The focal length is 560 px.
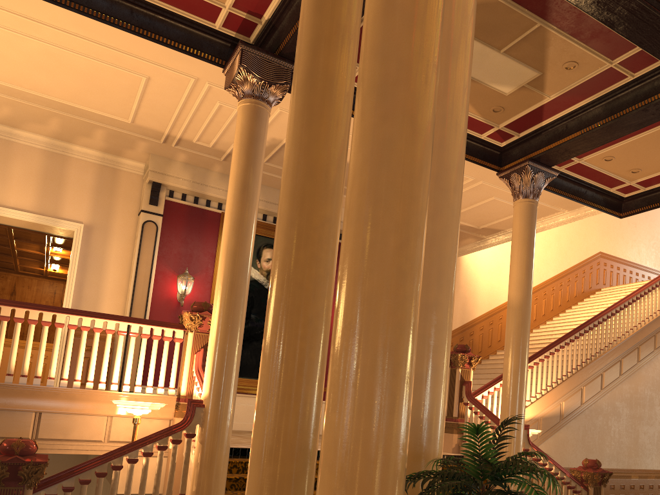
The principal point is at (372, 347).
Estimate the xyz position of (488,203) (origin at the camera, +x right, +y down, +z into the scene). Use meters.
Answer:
(2.21, -2.82, 11.04)

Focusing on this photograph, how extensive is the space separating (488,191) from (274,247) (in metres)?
8.25

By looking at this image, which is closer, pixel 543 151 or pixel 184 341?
pixel 184 341

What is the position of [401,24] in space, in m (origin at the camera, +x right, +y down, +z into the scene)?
(0.09, -1.31, 2.28)

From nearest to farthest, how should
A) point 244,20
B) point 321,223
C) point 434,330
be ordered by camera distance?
point 321,223 < point 434,330 < point 244,20

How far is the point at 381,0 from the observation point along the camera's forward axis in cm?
232

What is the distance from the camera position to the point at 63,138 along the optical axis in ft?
31.5

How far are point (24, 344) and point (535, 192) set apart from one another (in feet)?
41.1

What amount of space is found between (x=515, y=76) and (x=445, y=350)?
4858 millimetres

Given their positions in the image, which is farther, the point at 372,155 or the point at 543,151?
the point at 543,151

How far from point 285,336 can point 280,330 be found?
0.04 metres

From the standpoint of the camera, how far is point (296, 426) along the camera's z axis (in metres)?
2.81

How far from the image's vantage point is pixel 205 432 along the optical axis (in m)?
5.76

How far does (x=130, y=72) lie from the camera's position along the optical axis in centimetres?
742

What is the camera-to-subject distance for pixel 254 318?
1113 cm

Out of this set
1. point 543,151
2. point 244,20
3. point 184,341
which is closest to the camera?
point 244,20

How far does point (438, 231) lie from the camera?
132 inches

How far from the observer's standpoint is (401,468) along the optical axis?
85.3 inches

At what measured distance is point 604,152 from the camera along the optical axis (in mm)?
8393

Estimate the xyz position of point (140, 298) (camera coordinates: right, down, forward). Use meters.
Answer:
(-4.17, -0.87, 9.97)

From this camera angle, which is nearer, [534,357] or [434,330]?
[434,330]

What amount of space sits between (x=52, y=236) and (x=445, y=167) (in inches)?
363

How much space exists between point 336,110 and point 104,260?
8401 millimetres
